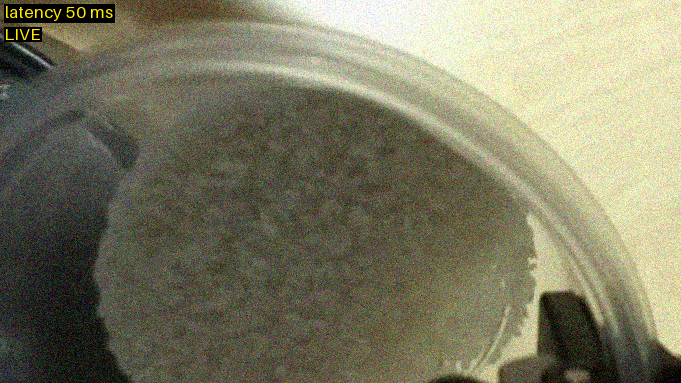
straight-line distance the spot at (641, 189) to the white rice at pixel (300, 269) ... 14 in
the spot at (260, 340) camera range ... 7 in
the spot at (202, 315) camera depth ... 8 in
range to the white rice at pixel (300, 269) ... 7 in
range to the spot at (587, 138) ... 19 in
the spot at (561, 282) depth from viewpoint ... 7 in
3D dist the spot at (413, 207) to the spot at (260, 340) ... 2 in
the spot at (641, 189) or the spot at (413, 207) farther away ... The spot at (641, 189)
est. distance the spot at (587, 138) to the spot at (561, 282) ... 13 in
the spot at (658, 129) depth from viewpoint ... 19 in
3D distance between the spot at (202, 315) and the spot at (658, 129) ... 15 in
